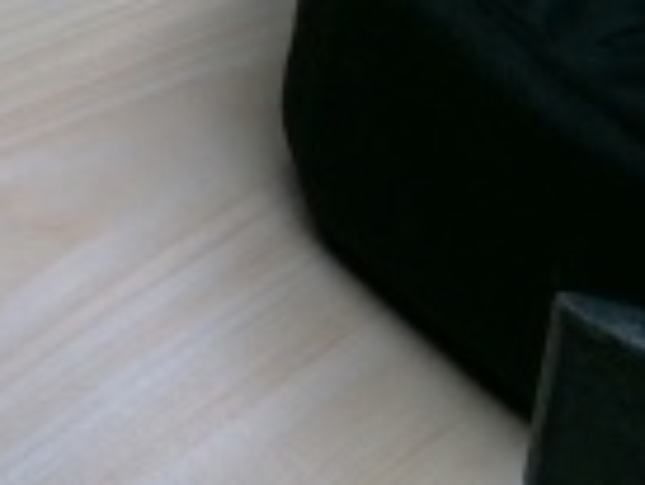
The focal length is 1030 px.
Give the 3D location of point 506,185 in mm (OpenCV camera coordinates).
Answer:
(30, -10, 192)

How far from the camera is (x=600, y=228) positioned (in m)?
0.18

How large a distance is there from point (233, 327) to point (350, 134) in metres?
0.04

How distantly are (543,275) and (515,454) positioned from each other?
0.04 metres

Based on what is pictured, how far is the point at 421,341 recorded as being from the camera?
21.5 cm

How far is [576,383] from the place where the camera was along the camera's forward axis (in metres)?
0.10

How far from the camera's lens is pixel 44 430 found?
0.569 feet

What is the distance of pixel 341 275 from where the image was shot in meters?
0.22

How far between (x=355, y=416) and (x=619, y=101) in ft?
0.23

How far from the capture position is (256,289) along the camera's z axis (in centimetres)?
21.2

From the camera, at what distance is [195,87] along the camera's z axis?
25.2 cm

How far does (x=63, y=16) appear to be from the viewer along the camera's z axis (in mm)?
258

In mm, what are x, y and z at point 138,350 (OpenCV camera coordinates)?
(-35, 21, 192)

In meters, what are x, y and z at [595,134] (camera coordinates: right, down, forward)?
(0.043, -0.017, 0.183)

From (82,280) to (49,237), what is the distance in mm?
13

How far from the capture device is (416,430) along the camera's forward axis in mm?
199
